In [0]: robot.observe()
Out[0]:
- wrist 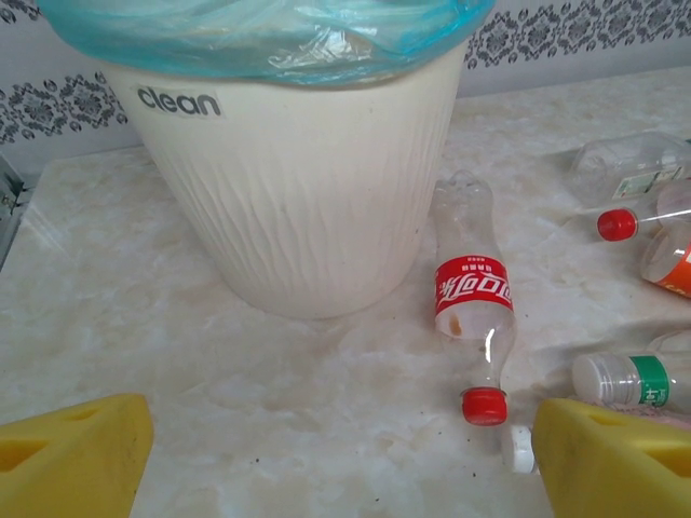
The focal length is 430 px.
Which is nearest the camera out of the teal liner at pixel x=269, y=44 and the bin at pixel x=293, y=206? teal liner
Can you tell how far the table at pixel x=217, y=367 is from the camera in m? 0.371
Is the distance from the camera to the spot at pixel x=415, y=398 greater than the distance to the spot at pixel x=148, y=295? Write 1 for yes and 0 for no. 0
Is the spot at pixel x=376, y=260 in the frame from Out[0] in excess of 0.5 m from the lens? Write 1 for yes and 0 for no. 0
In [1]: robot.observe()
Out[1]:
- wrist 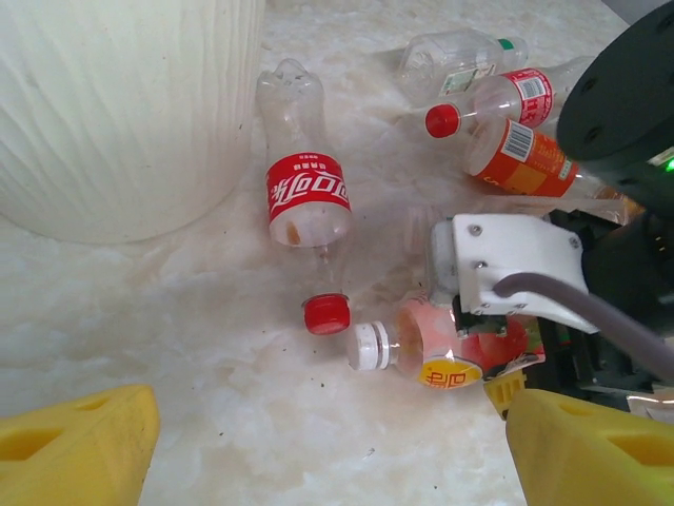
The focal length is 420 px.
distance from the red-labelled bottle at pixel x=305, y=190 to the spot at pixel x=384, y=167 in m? 0.134
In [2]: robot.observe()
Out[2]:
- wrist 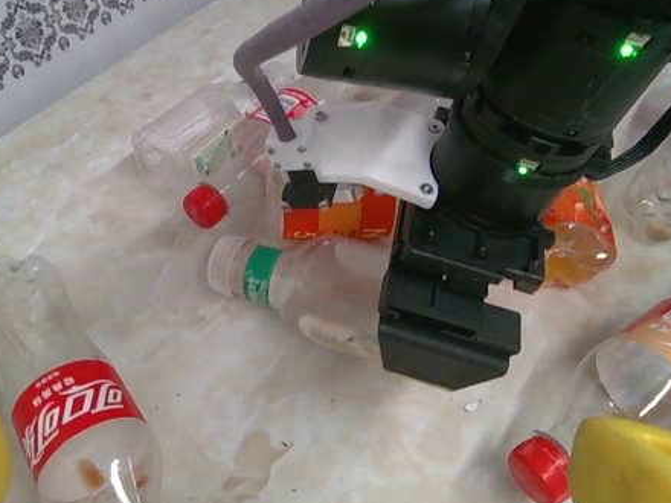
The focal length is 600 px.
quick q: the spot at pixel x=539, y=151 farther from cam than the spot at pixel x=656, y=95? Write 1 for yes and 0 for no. 0
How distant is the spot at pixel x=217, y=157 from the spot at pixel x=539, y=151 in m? 0.308
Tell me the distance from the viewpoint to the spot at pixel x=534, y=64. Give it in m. 0.194
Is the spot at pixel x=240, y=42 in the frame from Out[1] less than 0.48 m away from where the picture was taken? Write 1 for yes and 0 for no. 1
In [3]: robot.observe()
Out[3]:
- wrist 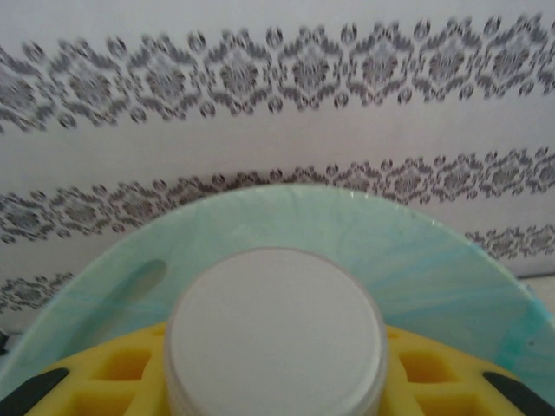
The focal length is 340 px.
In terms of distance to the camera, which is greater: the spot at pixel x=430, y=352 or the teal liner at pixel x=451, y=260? teal liner at pixel x=451, y=260
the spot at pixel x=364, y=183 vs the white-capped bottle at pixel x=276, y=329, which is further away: spot at pixel x=364, y=183
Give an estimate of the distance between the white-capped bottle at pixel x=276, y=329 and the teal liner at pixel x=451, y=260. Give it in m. 0.177
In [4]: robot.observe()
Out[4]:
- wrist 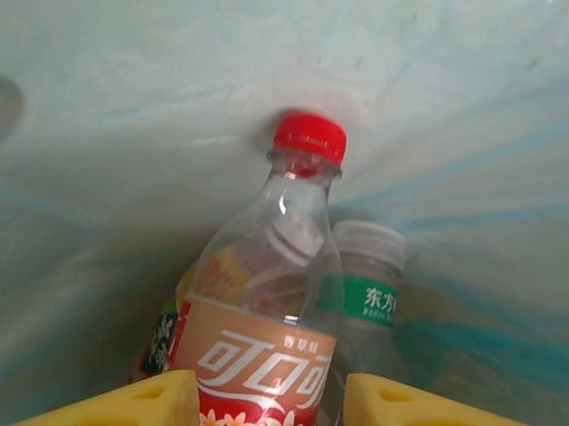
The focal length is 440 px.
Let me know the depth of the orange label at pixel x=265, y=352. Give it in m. 0.146
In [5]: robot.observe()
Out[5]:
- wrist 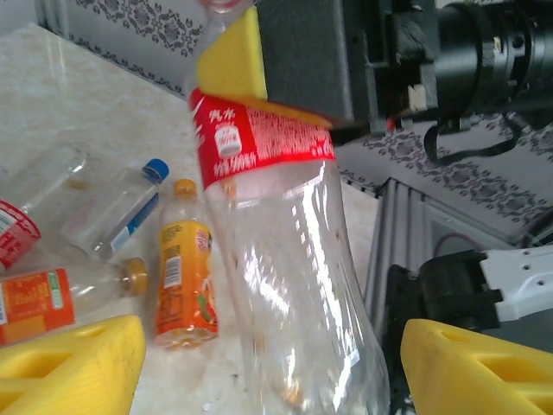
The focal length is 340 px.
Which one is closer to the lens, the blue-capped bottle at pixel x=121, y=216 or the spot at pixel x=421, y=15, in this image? spot at pixel x=421, y=15
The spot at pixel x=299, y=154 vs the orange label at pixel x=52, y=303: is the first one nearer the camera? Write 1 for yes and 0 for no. 1
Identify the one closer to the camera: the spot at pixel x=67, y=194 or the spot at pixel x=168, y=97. spot at pixel x=67, y=194
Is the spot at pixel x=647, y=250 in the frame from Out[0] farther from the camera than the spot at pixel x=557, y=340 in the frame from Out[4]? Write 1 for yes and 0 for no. 1
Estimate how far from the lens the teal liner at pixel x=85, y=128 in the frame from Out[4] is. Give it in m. 0.149
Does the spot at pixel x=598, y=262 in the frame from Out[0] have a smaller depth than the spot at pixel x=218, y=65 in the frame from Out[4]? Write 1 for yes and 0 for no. 0
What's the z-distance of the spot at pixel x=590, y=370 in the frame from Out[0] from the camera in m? 0.306
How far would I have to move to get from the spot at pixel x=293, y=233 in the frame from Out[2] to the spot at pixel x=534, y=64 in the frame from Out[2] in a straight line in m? 0.223
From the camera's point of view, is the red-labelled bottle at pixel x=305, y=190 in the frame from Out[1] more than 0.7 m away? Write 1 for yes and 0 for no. 0
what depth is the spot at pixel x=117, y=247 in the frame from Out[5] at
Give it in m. 0.375
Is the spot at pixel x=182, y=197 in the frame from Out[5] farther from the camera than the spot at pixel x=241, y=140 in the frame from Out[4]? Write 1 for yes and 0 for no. 1
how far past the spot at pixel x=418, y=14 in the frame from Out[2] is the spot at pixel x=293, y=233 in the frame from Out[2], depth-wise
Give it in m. 0.213
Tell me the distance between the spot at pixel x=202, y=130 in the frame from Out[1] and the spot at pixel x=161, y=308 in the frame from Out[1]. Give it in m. 0.128
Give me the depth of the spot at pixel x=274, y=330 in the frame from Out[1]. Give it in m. 0.300
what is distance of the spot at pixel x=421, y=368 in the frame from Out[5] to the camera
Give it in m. 0.083
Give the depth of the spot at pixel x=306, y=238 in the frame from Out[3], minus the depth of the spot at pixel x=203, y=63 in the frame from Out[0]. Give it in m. 0.082
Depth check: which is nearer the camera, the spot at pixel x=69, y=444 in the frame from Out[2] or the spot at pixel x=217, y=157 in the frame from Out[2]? spot at pixel x=69, y=444 in the frame from Out[2]
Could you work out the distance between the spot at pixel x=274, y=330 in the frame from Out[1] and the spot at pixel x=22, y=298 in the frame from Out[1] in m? 0.173
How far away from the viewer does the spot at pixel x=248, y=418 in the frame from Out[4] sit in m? 0.140
